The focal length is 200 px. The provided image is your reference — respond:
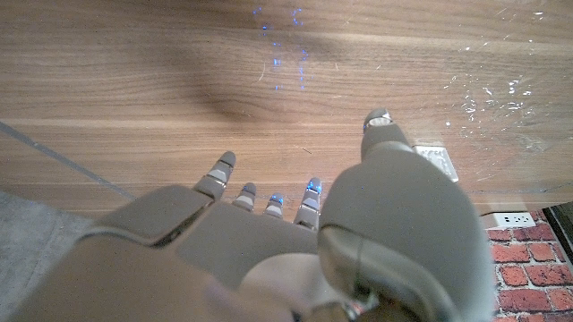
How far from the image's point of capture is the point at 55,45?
0.157 metres

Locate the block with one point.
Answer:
(436, 161)

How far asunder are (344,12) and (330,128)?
0.423 feet

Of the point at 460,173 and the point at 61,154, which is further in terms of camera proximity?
the point at 460,173

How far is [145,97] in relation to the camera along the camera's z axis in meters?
0.206

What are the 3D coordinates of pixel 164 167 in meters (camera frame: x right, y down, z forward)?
(-0.212, -0.001, 0.335)

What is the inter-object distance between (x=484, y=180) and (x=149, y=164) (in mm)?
667

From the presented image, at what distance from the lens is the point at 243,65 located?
178mm

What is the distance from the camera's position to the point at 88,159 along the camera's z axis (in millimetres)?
304

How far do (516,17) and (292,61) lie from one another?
0.173 m

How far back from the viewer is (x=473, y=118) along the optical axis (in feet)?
0.831

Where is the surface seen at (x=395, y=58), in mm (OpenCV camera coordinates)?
(94, -90, 178)

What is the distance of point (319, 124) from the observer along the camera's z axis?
9.94 inches

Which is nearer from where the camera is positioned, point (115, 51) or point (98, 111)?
point (115, 51)

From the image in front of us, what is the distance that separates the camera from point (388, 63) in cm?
18.2

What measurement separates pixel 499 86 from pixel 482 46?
6.9 cm

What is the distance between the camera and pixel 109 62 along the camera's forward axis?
17.1 cm

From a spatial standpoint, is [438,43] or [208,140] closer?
[438,43]
